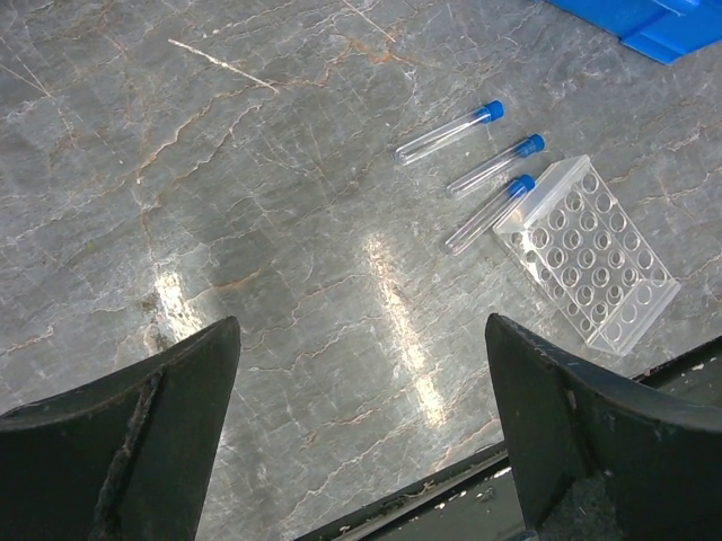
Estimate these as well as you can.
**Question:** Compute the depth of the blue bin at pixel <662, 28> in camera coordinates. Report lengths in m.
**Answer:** 0.323

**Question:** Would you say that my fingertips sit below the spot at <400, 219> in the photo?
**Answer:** yes

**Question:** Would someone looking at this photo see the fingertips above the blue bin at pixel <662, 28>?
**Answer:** no

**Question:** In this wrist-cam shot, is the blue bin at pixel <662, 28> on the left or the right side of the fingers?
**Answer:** right

